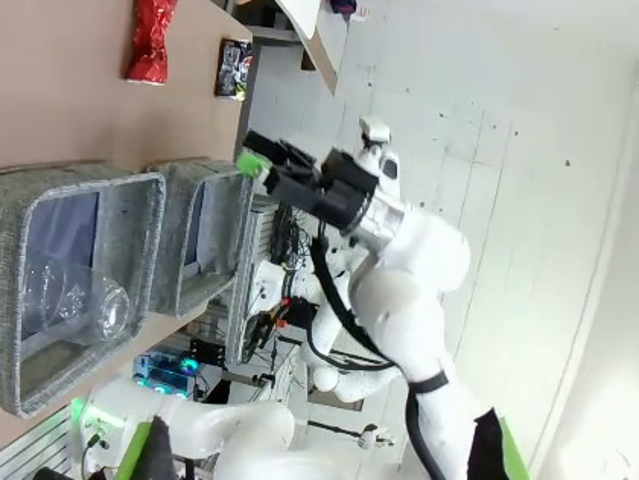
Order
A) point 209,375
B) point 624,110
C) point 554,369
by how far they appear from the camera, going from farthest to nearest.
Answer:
point 554,369 > point 624,110 > point 209,375

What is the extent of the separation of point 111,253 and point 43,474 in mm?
476

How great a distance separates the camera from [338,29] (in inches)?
106.33

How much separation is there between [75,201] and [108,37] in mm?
201

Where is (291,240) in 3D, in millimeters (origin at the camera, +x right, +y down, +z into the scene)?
(-116, -1, 2288)

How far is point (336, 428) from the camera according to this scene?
3.510 meters

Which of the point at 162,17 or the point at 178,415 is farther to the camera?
the point at 178,415

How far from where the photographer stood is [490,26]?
324.5 cm

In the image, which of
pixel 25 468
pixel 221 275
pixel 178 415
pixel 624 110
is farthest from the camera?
pixel 624 110

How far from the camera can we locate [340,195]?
66.5 cm

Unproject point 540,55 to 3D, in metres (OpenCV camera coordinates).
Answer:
(1.412, -1.187, 3.216)

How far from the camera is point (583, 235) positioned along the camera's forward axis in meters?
3.342

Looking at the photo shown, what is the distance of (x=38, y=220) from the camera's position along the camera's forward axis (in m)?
0.540

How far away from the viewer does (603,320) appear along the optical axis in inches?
124.49

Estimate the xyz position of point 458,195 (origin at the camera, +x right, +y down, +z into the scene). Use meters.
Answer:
(0.890, -0.289, 3.466)

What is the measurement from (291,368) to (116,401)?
6.553 feet

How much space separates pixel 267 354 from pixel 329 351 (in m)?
0.683

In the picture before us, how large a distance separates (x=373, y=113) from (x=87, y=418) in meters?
2.882

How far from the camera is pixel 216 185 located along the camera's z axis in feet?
3.367

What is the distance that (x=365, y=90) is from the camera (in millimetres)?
3462

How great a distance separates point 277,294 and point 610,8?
224.3 cm

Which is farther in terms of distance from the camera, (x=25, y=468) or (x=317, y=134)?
(x=317, y=134)

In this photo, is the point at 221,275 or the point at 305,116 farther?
the point at 305,116
